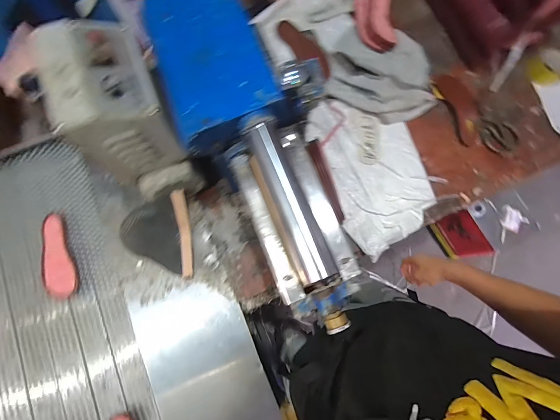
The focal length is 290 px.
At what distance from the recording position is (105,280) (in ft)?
2.461

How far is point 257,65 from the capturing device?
0.463 metres

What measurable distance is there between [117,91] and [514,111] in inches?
39.77

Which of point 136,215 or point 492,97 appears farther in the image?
point 492,97

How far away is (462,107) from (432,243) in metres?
0.863

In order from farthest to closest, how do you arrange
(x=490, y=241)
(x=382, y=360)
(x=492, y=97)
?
1. (x=490, y=241)
2. (x=492, y=97)
3. (x=382, y=360)

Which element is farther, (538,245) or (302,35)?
(538,245)

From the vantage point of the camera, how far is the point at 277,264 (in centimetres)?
47.8

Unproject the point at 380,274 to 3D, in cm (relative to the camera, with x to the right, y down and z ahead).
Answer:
(51.7, 33.2, 149.4)

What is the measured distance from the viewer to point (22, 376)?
69.0 centimetres

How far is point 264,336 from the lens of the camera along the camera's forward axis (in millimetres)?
1279

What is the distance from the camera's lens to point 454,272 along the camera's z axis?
550 mm

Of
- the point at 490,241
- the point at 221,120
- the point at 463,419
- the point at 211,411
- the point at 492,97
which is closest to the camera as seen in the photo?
the point at 463,419

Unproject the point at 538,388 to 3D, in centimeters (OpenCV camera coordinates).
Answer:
(18.5, 12.8, 20.8)

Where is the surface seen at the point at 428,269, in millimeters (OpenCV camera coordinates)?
(306, 123, 599)

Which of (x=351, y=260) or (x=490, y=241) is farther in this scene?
(x=490, y=241)

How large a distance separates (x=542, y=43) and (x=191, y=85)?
1.042 meters

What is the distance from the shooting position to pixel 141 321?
68.9 cm

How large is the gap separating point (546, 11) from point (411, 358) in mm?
906

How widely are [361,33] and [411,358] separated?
0.889m

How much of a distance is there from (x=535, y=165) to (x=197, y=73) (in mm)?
927

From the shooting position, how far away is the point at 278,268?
47.7 centimetres

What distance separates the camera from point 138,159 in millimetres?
562
